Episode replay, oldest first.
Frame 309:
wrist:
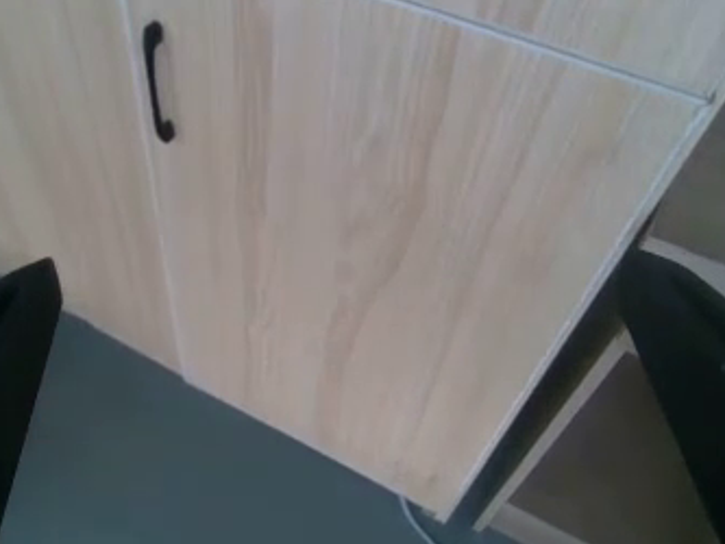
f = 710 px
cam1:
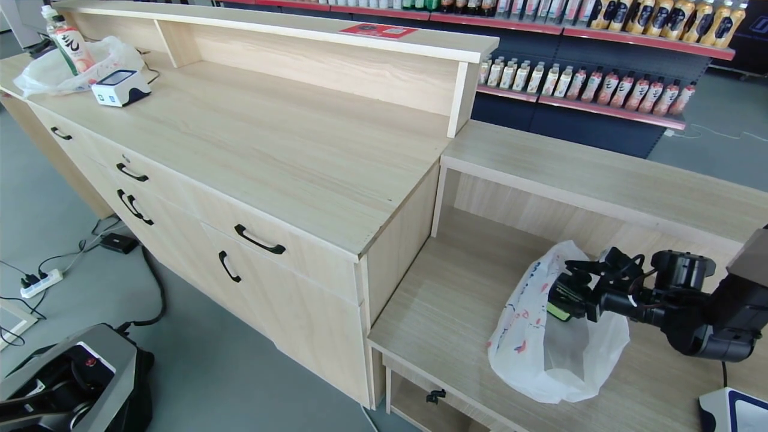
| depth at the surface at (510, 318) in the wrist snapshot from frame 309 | 0.675 m |
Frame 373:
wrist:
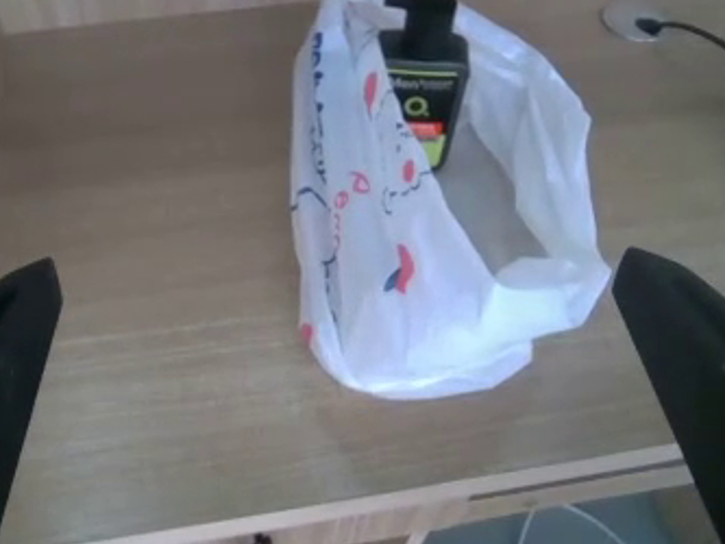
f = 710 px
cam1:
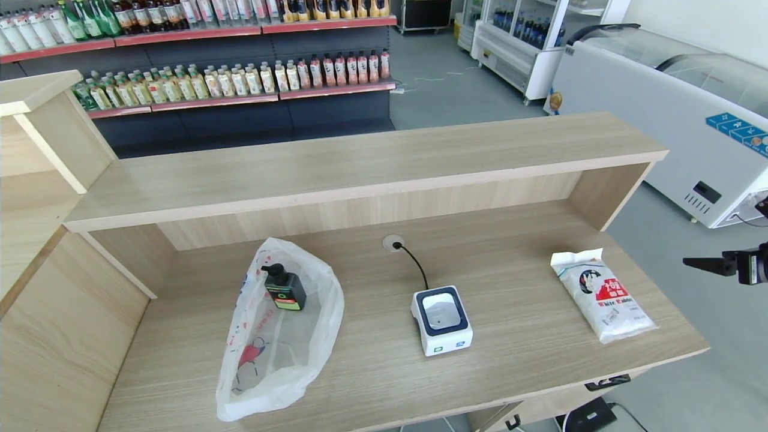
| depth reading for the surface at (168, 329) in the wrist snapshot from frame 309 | 1.016 m |
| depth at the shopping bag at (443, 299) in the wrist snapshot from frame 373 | 0.352 m |
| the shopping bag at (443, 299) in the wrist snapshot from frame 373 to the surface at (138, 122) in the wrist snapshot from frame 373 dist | 0.335 m |
